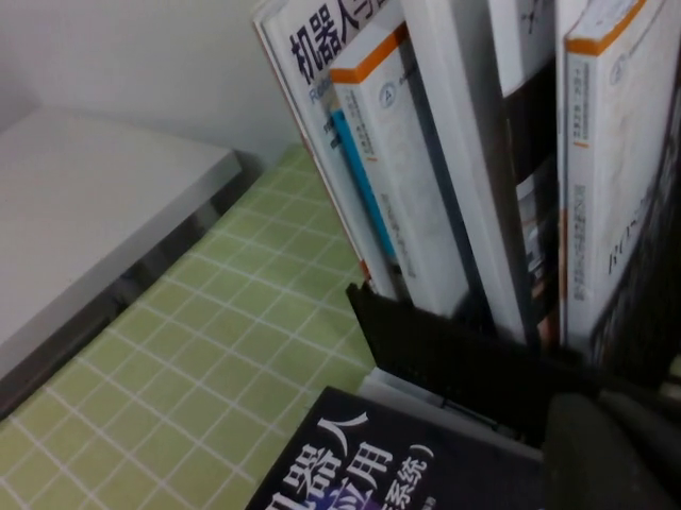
Q1. Given point <125, 324> and point <202, 99>, return the one farther from the camera.
A) point <202, 99> B) point <125, 324>
A1. A

Q2. Determine whether point <131, 98> is positioned farther from the camera than point <666, 74>.
A) No B) Yes
A2. B

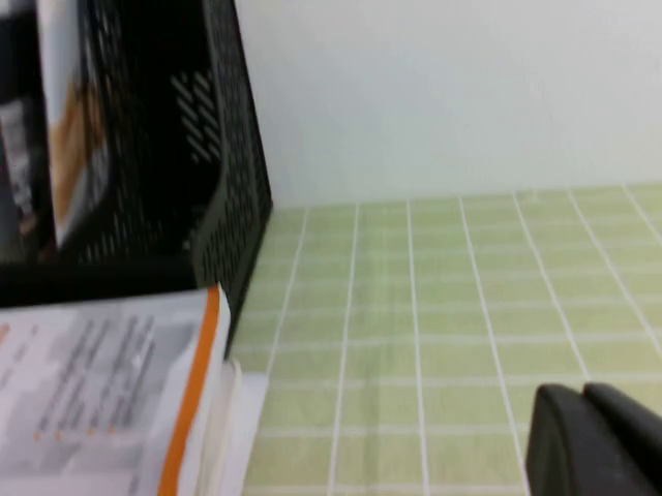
Q3. Given point <204, 163> and point <117, 78>, return the one farther from the camera.
A) point <204, 163> B) point <117, 78>
A3. A

Q4. Determine whether point <372, 104> is positioned farther from the camera than point <541, 373>.
A) No B) Yes
A4. B

